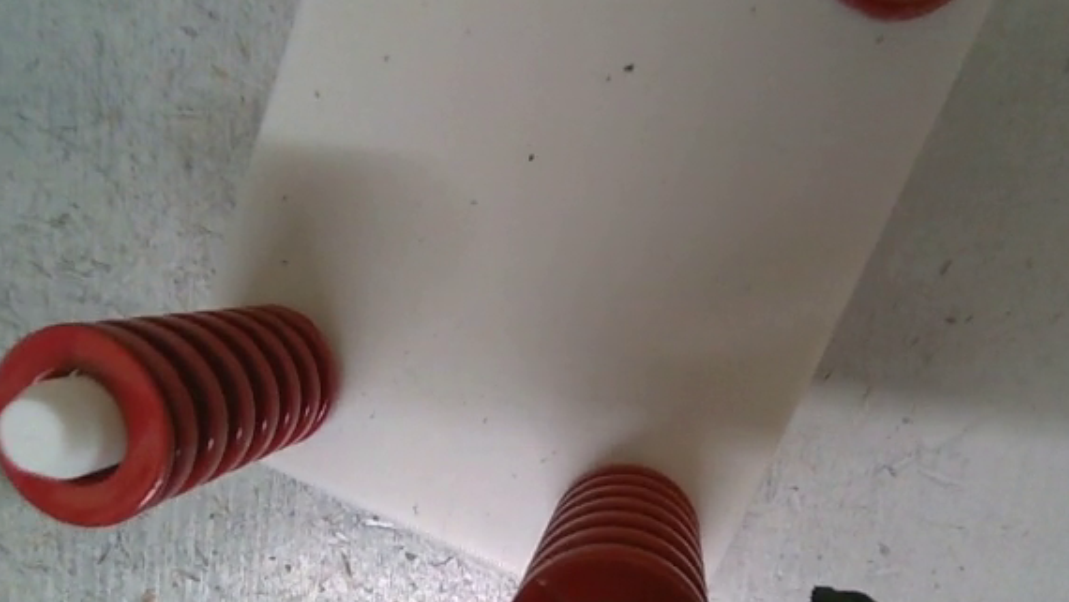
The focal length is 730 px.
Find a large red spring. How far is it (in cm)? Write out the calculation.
Pixel: (222, 387)
Opposite edges: (155, 317), (171, 495)
Size in the image = sqrt((171 - 155)**2 + (495 - 317)**2) = 179 px
Physical size ~ 2.7 cm
Depth = focal length * physical size / size in the image = 730 * 2.7 / 179 = 11.0 cm
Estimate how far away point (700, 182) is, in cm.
13.6
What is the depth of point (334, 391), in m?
0.149
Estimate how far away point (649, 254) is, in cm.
13.9
